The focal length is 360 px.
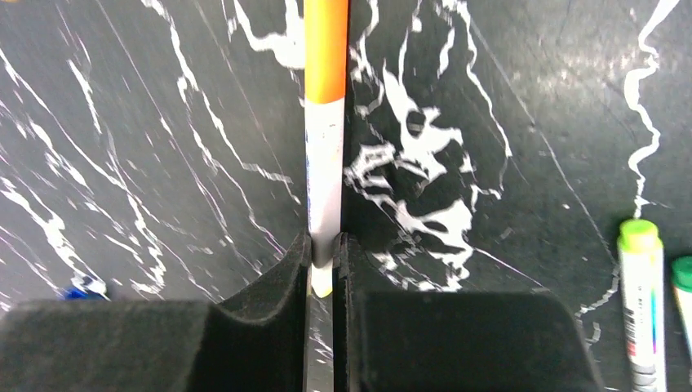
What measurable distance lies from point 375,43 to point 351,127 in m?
0.028

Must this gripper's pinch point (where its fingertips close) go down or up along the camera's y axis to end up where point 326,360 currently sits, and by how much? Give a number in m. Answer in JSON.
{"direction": "down", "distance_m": 0.081}

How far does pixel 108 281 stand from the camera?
0.221 metres

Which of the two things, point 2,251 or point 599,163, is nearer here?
point 599,163

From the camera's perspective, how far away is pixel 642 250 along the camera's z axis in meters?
0.114

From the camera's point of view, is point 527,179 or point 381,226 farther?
point 381,226

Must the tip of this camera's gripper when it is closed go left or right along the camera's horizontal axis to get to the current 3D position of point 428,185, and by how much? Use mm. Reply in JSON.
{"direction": "right", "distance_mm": 38}

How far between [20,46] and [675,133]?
0.726ft

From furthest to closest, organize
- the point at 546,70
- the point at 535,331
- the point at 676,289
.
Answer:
the point at 676,289 → the point at 546,70 → the point at 535,331

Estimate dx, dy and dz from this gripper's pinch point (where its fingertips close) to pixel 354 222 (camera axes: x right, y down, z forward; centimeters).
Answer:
(1.2, -0.8, -0.5)

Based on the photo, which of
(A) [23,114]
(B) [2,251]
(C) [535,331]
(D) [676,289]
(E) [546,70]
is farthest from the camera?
(B) [2,251]

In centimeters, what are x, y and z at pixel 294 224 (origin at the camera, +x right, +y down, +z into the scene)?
(-2.3, 1.1, 15.3)

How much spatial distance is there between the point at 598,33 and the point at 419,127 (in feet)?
0.169

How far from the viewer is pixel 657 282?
12.0cm

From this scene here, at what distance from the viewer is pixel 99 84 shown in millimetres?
134

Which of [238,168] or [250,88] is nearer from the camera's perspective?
[250,88]

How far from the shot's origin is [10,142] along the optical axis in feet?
0.546

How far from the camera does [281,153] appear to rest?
0.437 ft

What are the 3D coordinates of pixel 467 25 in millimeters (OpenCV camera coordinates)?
(33, -47, 94)

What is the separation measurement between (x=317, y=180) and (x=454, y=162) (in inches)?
1.85

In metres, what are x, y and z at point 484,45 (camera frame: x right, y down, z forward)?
(0.038, -0.042, 0.096)

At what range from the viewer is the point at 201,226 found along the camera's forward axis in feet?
0.554

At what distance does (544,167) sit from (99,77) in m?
0.162

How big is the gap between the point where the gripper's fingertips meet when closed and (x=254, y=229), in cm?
3.6

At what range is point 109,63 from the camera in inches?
5.03

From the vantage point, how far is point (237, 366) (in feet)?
0.148

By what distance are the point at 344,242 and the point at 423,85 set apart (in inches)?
2.37
